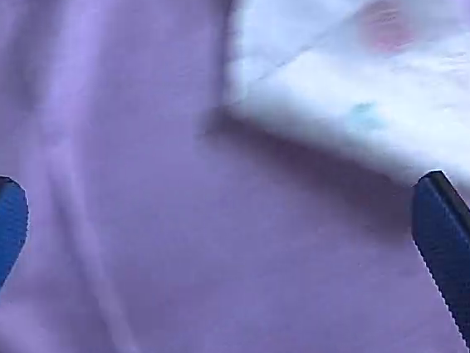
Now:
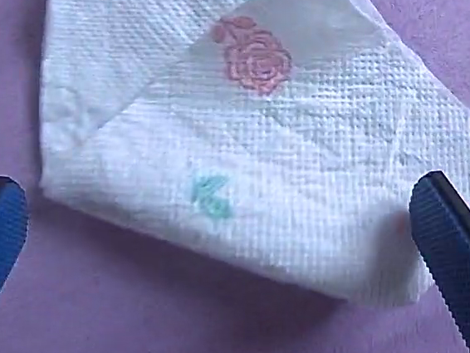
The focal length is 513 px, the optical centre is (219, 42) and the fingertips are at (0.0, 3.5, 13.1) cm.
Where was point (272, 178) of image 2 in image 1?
[397, 110]
